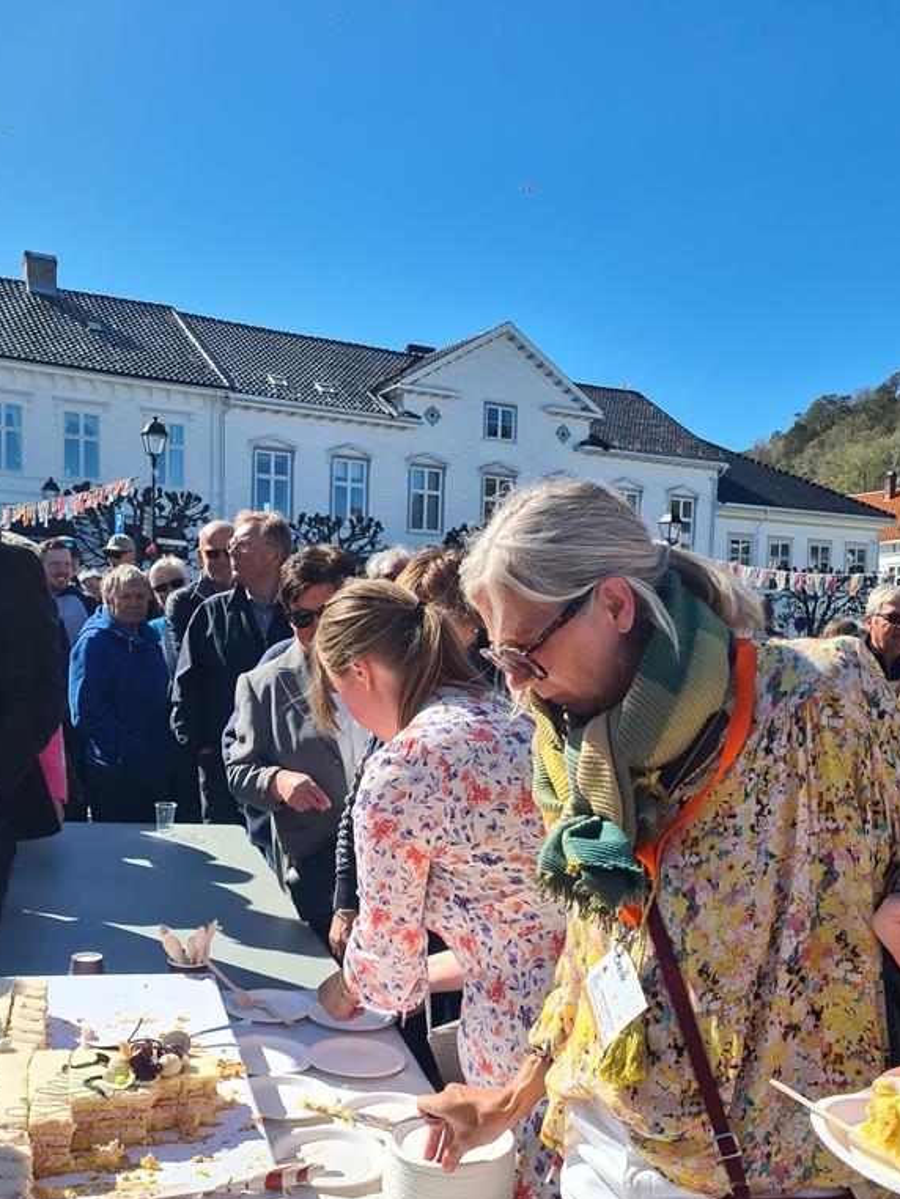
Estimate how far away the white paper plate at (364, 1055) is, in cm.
209.2
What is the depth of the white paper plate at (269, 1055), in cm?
208.4
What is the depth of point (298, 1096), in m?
1.926
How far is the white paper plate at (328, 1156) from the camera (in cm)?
172.9
